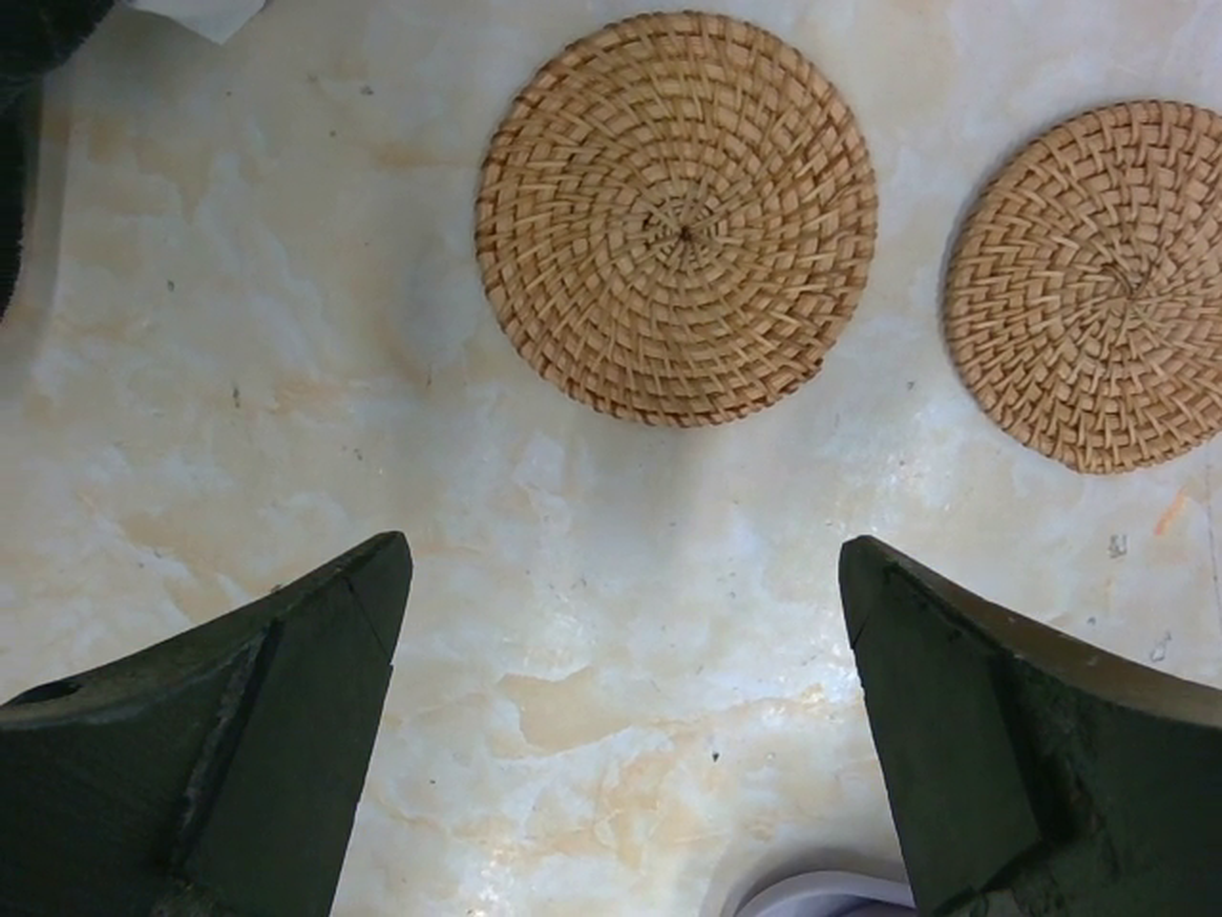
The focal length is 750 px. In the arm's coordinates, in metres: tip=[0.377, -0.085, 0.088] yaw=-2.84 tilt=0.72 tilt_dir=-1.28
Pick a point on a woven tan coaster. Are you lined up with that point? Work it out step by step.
Woven tan coaster: at (676, 209)
Spot straight below the gripper: (627, 490)
Error right in the image ~ 0.014 m
Error up in the image ~ 0.077 m
Image right, in the arm's axes = (cos(yaw), sin(yaw)) = (cos(-2.84), sin(-2.84)) = (-0.955, -0.297)
Image up, in the arm's axes = (-sin(yaw), cos(yaw)) = (0.297, -0.955)
Move = error right * image right + error up * image up = 0.014 * (-0.955, -0.297) + 0.077 * (0.297, -0.955) = (0.009, -0.078) m
Goal = tip + move = (0.377, -0.085) + (0.009, -0.078) = (0.386, -0.163) m
Distance to move = sqrt(0.009**2 + (-0.078)**2) = 0.079 m
Lined up (within 0.02 m)? 0.079 >= 0.02, so no
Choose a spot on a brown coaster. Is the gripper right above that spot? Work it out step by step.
Brown coaster: at (1083, 285)
Spot straight below the gripper: (627, 490)
Error right in the image ~ 0.125 m
Error up in the image ~ 0.058 m
Image right, in the arm's axes = (cos(yaw), sin(yaw)) = (cos(-2.84), sin(-2.84)) = (-0.955, -0.297)
Image up, in the arm's axes = (-sin(yaw), cos(yaw)) = (0.297, -0.955)
Move = error right * image right + error up * image up = 0.125 * (-0.955, -0.297) + 0.058 * (0.297, -0.955) = (-0.102, -0.093) m
Goal = tip + move = (0.377, -0.085) + (-0.102, -0.093) = (0.275, -0.178) m
Distance to move = sqrt((-0.102)**2 + (-0.093)**2) = 0.138 m
Lined up (within 0.02 m)? 0.138 >= 0.02, so no
